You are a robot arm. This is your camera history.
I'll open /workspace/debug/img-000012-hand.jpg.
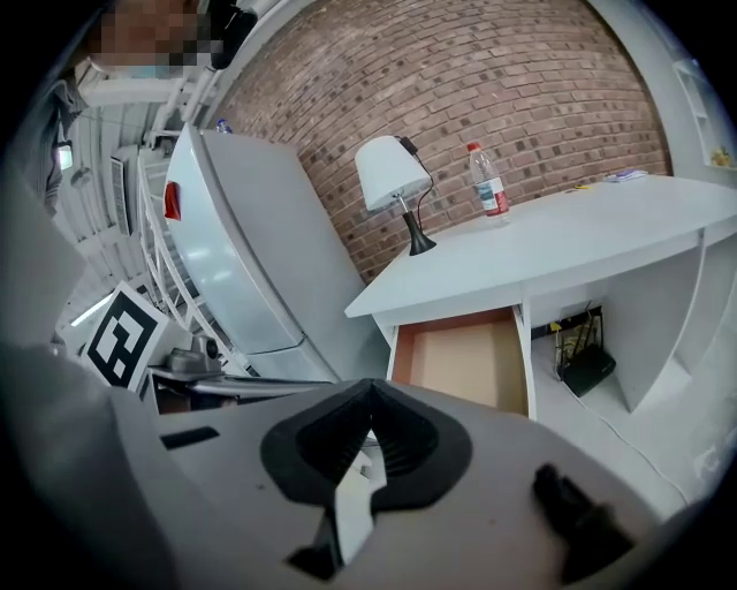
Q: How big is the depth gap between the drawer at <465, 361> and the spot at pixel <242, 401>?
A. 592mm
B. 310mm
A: B
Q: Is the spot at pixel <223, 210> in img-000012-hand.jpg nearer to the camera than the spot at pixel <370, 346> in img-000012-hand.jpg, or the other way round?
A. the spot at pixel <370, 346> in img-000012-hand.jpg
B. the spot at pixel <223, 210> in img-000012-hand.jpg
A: B
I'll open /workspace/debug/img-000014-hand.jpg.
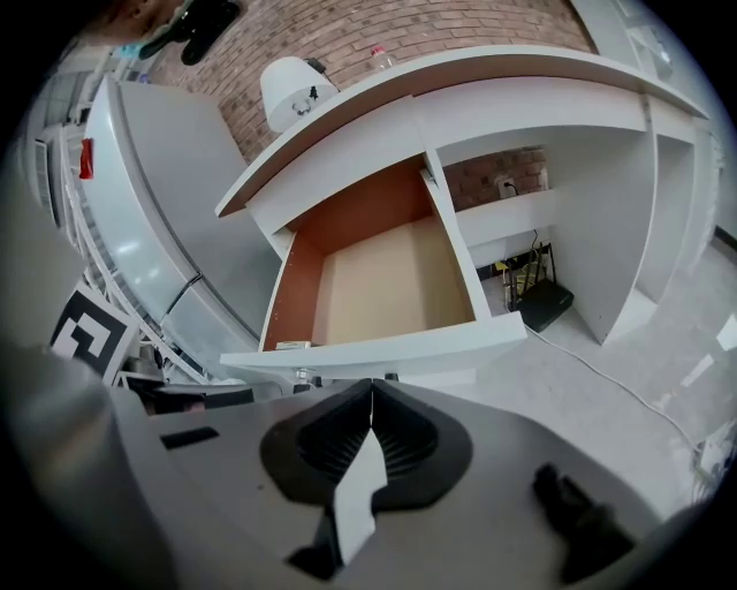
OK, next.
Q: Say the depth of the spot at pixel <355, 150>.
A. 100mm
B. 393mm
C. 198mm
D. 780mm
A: C
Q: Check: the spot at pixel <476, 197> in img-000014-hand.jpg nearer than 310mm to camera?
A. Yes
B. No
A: B
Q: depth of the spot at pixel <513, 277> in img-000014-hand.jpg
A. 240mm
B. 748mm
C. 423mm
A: B
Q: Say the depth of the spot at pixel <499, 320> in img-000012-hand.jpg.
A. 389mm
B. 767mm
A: A
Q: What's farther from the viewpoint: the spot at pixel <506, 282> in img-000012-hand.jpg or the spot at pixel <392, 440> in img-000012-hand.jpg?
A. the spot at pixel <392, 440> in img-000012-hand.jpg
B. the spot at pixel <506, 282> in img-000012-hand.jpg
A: B
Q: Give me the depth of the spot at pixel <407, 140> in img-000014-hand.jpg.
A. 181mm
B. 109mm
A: A
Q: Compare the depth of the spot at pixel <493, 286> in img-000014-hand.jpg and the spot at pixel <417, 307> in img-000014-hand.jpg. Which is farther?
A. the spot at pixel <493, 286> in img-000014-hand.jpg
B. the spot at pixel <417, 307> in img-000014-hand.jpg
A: A
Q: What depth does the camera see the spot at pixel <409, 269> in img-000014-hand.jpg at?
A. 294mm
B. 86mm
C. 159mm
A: A
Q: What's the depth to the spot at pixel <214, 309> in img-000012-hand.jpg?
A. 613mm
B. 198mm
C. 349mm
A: A
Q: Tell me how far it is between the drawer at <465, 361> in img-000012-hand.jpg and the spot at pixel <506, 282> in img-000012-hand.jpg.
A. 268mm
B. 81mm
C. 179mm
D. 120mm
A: A
